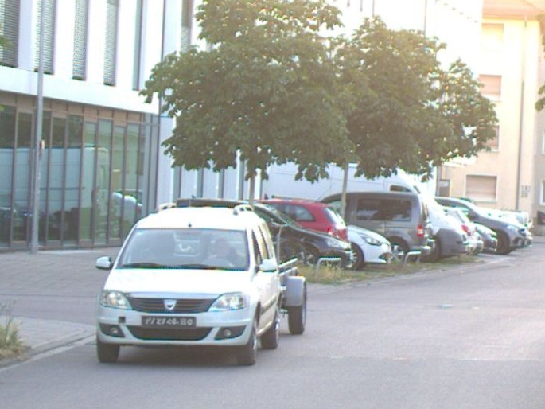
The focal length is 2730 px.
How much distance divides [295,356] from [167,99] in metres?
36.6

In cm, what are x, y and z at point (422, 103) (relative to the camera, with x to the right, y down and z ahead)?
(350, -236, 6383)

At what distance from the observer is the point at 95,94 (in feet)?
199

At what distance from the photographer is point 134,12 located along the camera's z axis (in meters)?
63.4

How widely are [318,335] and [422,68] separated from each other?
98.0 feet

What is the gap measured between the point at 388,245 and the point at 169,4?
10.0 m

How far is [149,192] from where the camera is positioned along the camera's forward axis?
220 ft

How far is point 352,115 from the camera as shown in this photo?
53738 mm

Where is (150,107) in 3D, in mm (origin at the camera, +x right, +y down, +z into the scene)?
(-2915, -2312, 65413)

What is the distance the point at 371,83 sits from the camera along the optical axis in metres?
54.9

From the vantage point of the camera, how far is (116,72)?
207 ft

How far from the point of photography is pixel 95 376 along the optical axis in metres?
27.2

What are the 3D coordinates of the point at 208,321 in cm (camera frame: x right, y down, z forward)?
(-68, 123, 2866)

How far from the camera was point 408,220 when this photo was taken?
219 ft

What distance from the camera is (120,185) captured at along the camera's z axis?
2896 inches
